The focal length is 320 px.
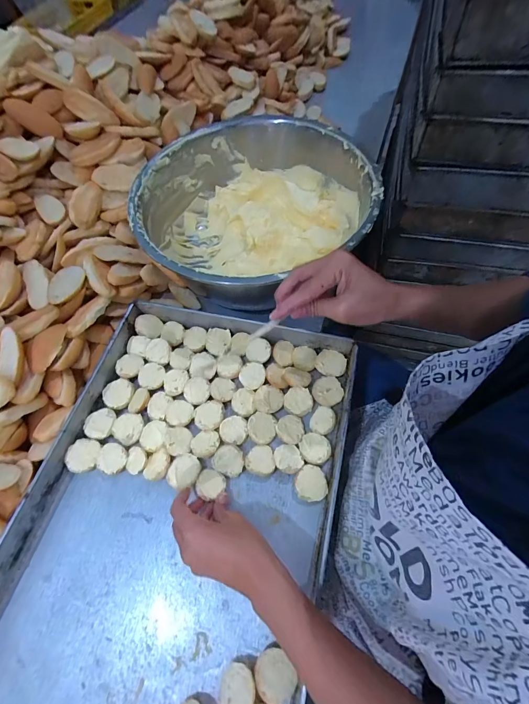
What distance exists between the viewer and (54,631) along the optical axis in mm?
362

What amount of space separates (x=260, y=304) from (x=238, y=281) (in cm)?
10.9

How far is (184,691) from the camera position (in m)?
0.332

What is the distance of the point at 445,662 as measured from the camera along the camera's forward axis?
0.173 meters

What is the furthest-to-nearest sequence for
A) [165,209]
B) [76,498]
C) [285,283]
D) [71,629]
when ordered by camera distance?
1. [165,209]
2. [76,498]
3. [71,629]
4. [285,283]

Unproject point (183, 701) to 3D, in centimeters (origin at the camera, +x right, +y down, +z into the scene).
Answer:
(-8.4, 36.2, 32.7)

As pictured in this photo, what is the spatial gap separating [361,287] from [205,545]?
0.300 metres

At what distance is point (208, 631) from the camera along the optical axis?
0.356 metres

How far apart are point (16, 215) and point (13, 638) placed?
585 millimetres

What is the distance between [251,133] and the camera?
0.588 meters

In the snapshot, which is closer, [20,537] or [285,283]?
[285,283]

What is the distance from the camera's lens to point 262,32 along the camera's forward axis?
0.793m

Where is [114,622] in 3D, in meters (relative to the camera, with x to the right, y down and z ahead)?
(-0.173, 0.312, 0.365)

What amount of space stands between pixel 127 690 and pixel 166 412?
300 mm

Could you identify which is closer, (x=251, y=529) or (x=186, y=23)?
(x=251, y=529)

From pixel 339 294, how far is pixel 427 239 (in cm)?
35.1

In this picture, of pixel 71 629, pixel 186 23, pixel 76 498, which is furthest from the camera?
pixel 186 23

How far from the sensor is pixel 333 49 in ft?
3.312

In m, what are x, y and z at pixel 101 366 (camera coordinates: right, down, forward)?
(-0.240, 0.022, 0.467)

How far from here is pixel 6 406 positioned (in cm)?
40.7

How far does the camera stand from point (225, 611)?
0.365m

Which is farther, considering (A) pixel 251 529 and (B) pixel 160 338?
(B) pixel 160 338

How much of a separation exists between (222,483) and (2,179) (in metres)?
0.563
